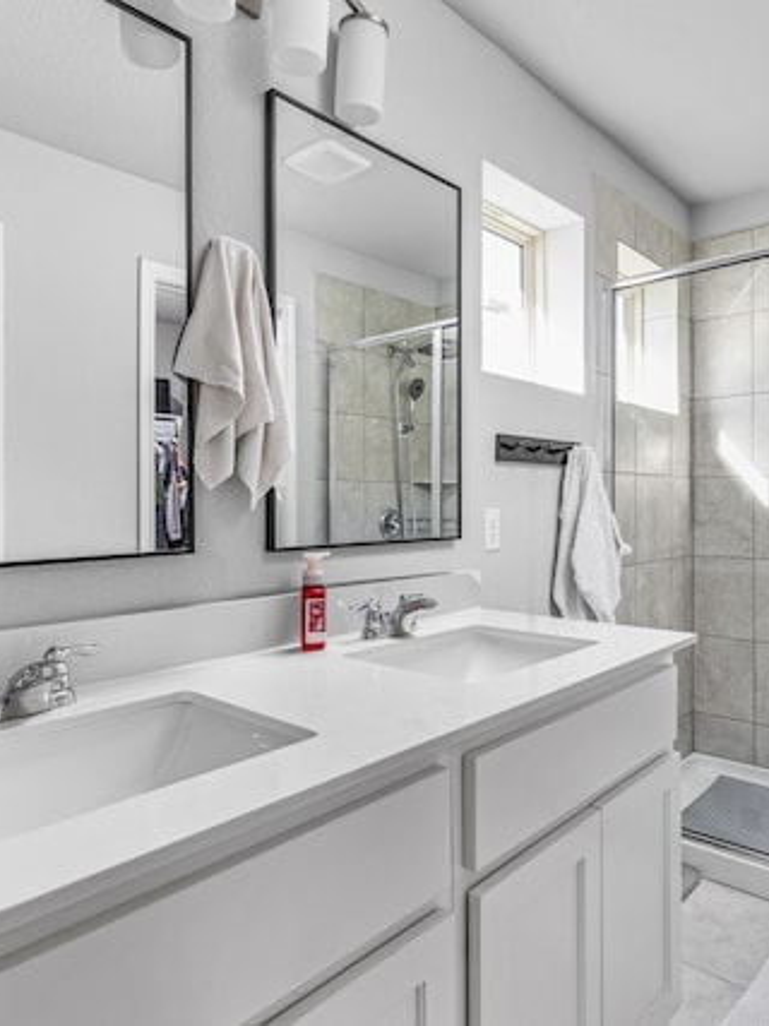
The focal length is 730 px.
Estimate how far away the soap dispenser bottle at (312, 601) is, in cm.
136.2
